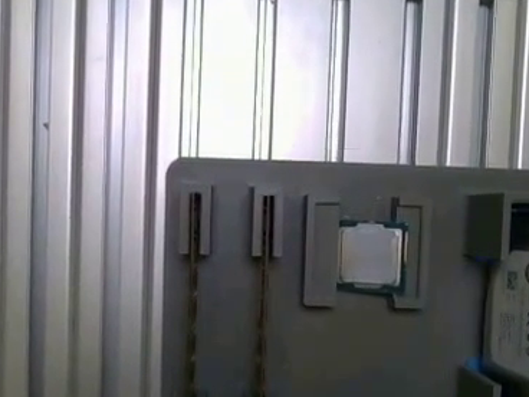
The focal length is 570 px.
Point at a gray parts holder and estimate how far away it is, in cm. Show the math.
Location: (381, 356)
Opposite edges: (163, 339), (479, 349)
Size in pixels = sqrt((479 - 163)^2 + (349 - 339)^2) = 316 px
Physical size ≈ 17.0 cm
Depth = focal length * physical size / size in pixels = 570 * 17.0 / 316 = 30.7 cm
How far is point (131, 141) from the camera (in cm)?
30.3
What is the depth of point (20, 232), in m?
0.30
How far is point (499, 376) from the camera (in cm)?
28.3
